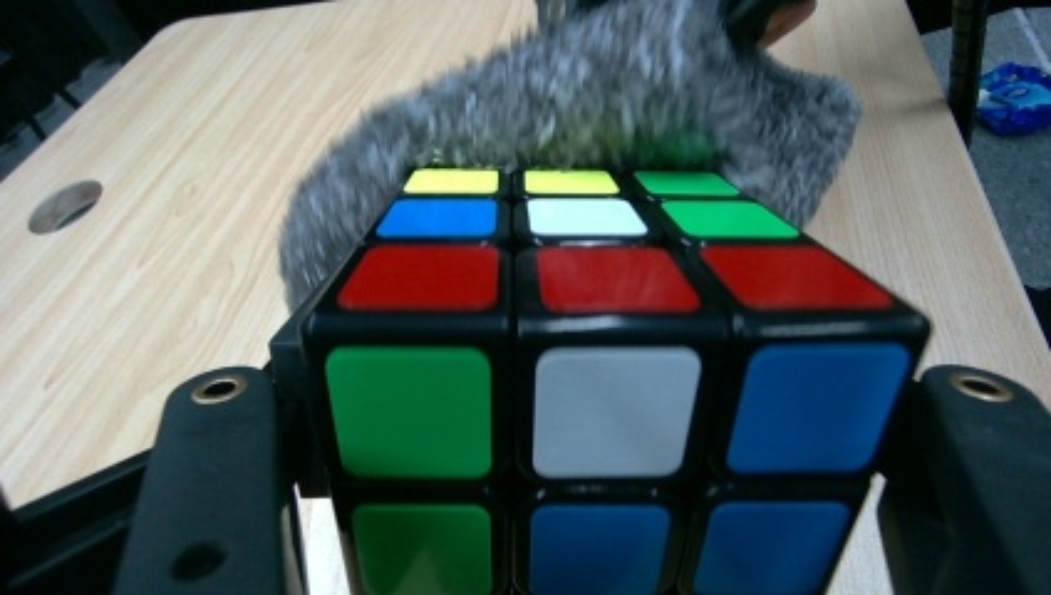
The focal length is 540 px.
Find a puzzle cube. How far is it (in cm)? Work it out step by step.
Pixel: (613, 373)
Edges: (321, 381), (903, 381)
Span in pixels = 903 - 321 = 582 px
Physical span: about 6.7 cm
Distance from the camera = focal length * physical span / span in pixels = 540 * 6.7 / 582 = 6.2 cm
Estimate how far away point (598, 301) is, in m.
0.06
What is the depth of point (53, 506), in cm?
6.6
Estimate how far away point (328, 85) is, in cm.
38.6
